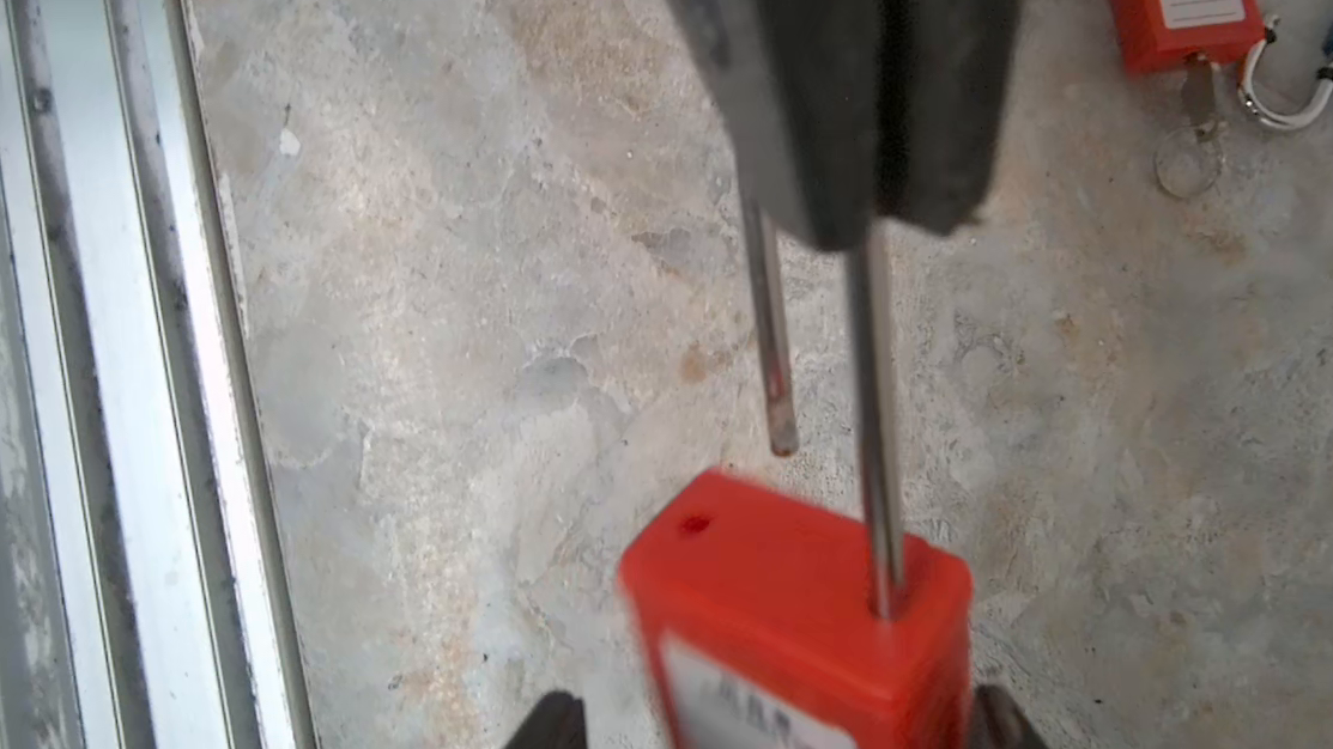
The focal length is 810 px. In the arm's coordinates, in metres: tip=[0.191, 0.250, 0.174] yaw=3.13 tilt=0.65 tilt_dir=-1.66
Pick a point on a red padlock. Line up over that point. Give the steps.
Red padlock: pixel (804, 679)
Spot straight below the gripper: (744, 743)
Offset right in the image ≈ 0.005 m
Offset up in the image ≈ 0.011 m
Image right, in the arm's axes = (cos(yaw), sin(yaw)) = (cos(3.13), sin(3.13)) = (-1.000, 0.012)
Image up, in the arm's axes = (-sin(yaw), cos(yaw)) = (-0.012, -1.000)
Move = offset right × image right + offset up × image up = 0.005 × (-1.000, 0.012) + 0.011 × (-0.012, -1.000) = (-0.005, -0.011) m
Target = tip + move = (0.191, 0.250) + (-0.005, -0.011) = (0.186, 0.239) m
Length of the move = √((-0.005)² + (-0.011)²) = 0.012 m
Lined up to begin with (within 0.02 m)? 0.012 < 0.02, so yes
